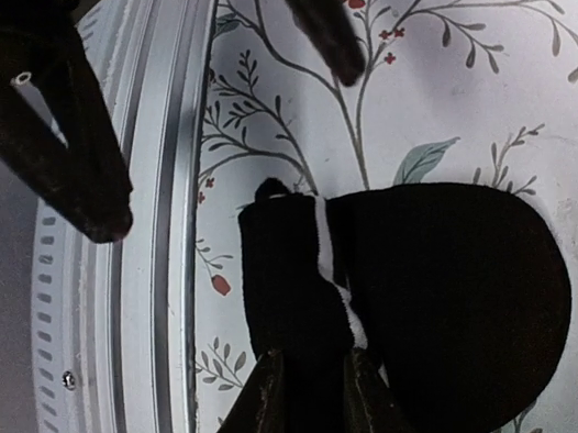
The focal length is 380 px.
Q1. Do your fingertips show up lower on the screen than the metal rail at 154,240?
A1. yes

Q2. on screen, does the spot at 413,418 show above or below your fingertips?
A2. below

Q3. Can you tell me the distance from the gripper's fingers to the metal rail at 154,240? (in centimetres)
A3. 8.5 cm

